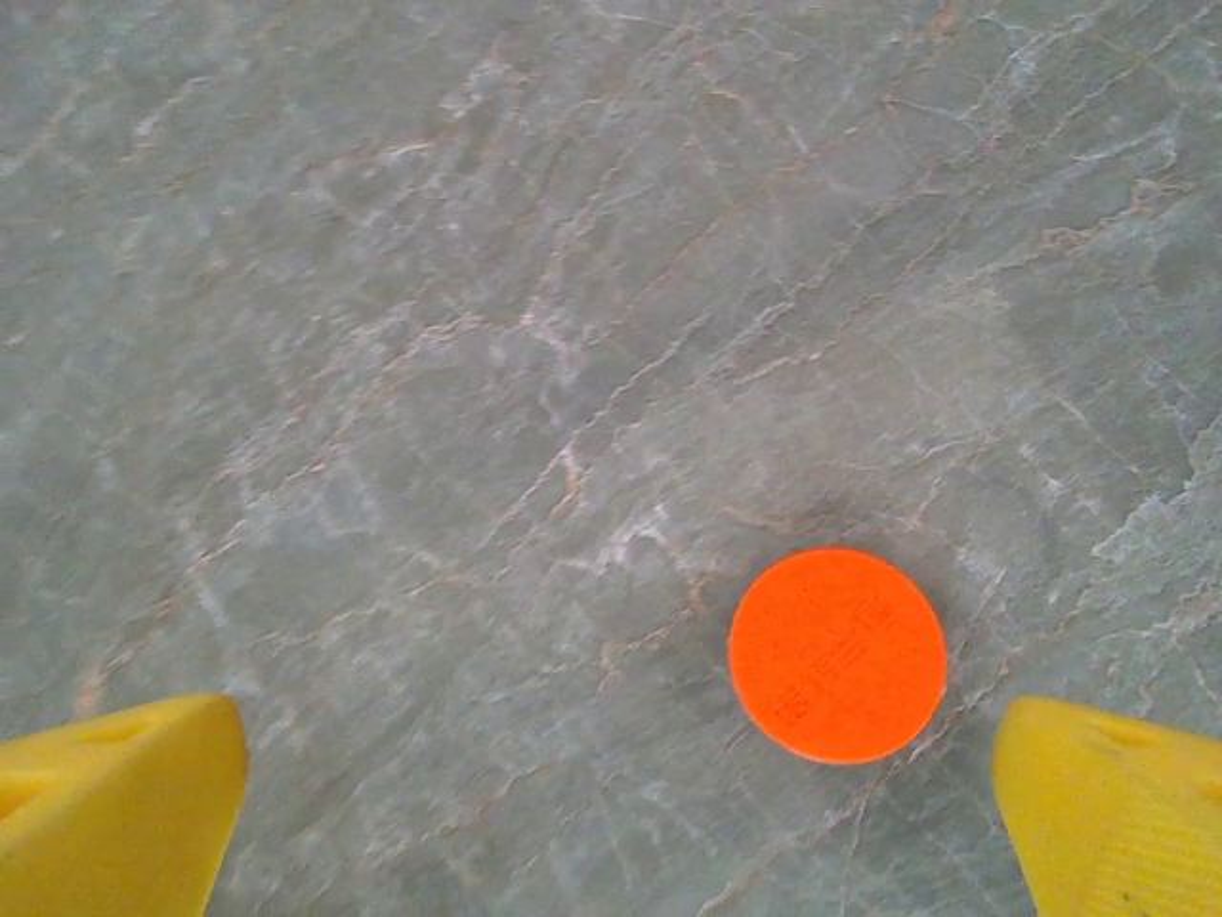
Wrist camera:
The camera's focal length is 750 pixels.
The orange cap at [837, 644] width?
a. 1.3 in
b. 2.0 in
b
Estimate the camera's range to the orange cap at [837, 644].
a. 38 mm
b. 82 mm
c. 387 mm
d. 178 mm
d
